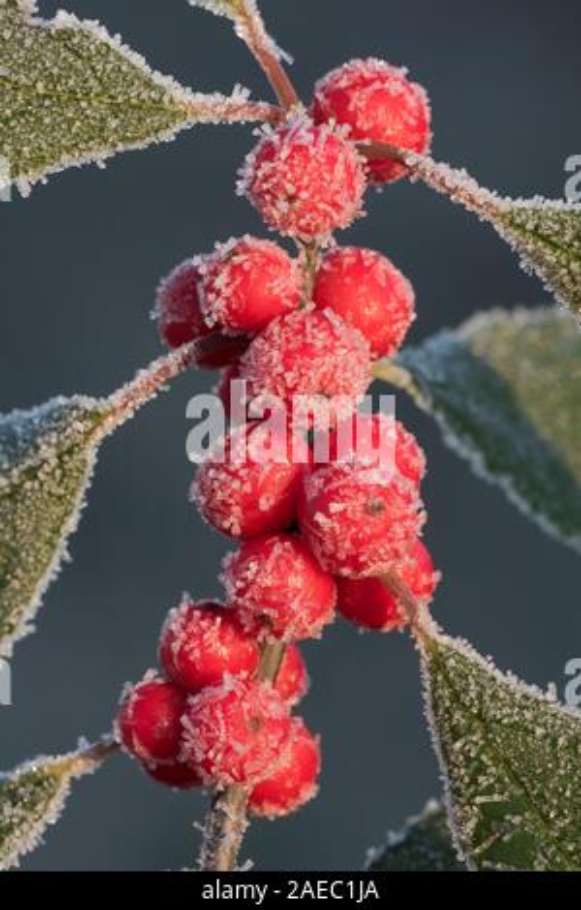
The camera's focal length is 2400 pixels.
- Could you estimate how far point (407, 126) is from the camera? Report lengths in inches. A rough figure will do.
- 6 in
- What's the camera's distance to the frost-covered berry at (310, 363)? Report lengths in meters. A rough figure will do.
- 0.15 m
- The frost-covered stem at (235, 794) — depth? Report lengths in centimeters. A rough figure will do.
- 15 cm
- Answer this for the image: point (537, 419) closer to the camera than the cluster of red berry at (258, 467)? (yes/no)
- no
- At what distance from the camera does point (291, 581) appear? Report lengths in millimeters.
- 149 mm
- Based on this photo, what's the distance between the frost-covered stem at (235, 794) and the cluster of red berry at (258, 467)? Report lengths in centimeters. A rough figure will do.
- 2 cm
